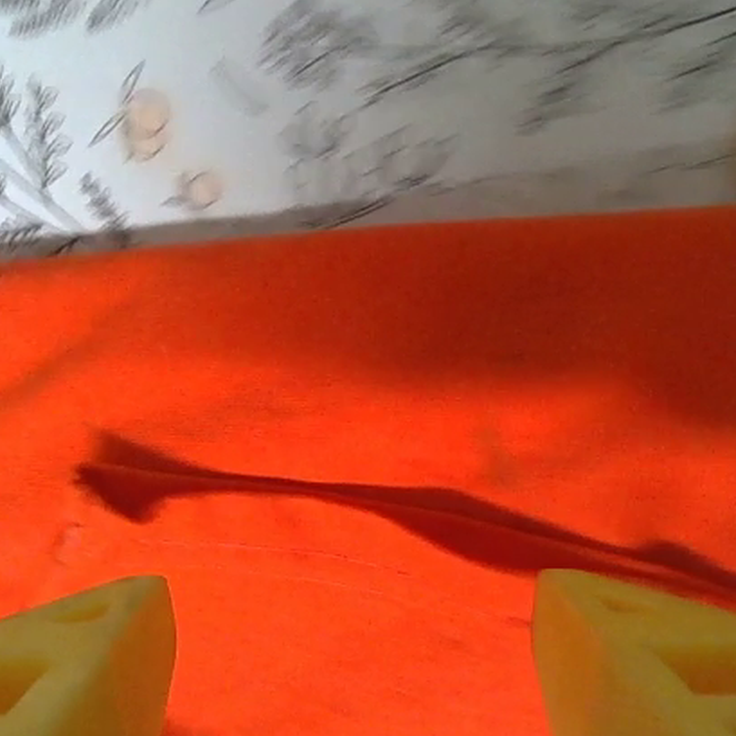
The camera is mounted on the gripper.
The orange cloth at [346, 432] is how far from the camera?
The orange cloth sits about 141 mm away.

